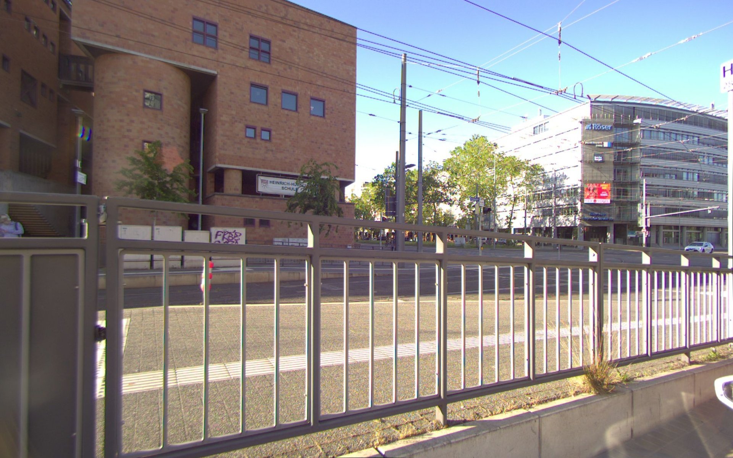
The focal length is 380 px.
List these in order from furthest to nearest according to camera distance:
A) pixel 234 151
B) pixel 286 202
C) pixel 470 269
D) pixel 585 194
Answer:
pixel 585 194 → pixel 234 151 → pixel 286 202 → pixel 470 269

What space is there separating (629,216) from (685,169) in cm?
1588

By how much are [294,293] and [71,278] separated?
5403 millimetres

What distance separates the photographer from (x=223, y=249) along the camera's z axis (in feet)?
43.8

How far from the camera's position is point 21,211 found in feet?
85.7

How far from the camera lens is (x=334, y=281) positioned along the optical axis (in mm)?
10894

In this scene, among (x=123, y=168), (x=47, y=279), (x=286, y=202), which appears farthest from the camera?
(x=286, y=202)

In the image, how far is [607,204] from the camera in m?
66.2

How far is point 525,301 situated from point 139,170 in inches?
828

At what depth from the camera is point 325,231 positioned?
26.8 meters

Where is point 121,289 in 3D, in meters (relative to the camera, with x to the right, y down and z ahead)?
(-5.92, 1.32, 9.01)

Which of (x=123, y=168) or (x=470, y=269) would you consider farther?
(x=123, y=168)

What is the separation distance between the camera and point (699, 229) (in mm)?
71667

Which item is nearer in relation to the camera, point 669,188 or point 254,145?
point 254,145

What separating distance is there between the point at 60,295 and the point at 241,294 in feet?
12.7

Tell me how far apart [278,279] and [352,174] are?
23962 mm

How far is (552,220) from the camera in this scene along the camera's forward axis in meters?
66.5

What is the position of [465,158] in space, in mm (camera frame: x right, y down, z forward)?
(17511, -12942, 68755)

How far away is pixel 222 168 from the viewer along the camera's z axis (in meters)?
28.9

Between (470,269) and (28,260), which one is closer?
(28,260)

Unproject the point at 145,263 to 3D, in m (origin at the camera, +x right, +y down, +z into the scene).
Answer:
(-7.19, 0.98, 12.06)

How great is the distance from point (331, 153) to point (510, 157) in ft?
125

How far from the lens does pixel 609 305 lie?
6.64 metres
